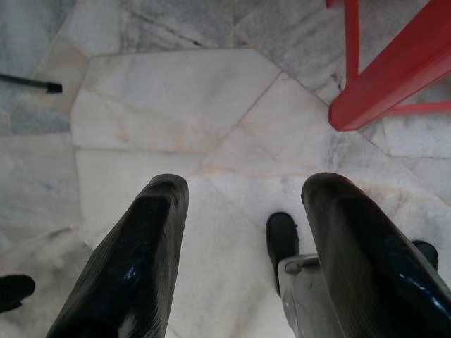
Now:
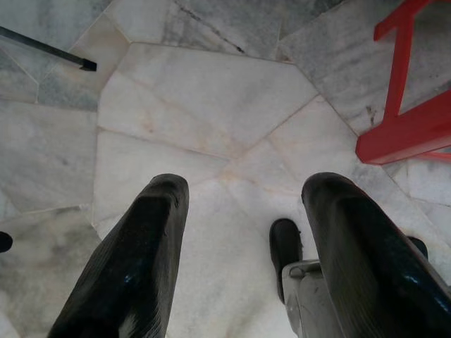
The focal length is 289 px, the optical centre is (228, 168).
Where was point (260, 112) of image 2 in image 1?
[228, 101]
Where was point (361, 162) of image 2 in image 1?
[337, 130]
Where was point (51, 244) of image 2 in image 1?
[50, 269]
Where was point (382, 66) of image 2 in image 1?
[339, 32]
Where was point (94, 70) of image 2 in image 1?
[60, 91]
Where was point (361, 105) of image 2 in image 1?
[325, 74]
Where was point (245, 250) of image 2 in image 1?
[238, 239]
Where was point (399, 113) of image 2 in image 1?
[358, 75]
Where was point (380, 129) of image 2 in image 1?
[347, 93]
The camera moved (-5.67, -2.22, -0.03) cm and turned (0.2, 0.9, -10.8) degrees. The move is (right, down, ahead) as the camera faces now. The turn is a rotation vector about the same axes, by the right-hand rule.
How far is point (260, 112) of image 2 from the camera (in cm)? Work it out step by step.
In image 1: (228, 101)
Lens distortion: small
With the camera's turn undone = (228, 101) rotated by (-0.2, -0.9, 10.8) degrees = (236, 103)
Shift in x = 236 − 260 = -24 px
Pixels from centre = 236 − 228 = 8 px
Depth = (focal length × move right − pixels from centre × move ahead) ÷ shift = (289 × (-5.67) − 8 × (-0.03)) ÷ (-24) = (-1638.63 − (-0.24)) ÷ (-24) = -1638.39 ÷ (-24) = 68.3 cm
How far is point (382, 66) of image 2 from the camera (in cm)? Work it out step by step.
In image 1: (339, 32)
Lens distortion: small
With the camera's turn undone = (339, 32) rotated by (-0.2, -0.9, 10.8) degrees = (357, 57)
Shift in x = 357 − 382 = -25 px
Pixels from centre = 357 − 228 = 129 px
Depth = (focal length × move right − pixels from centre × move ahead) ÷ shift = (289 × (-5.67) − 129 × (-0.03)) ÷ (-25) = (-1638.63 − (-3.87)) ÷ (-25) = -1634.76 ÷ (-25) = 65.4 cm
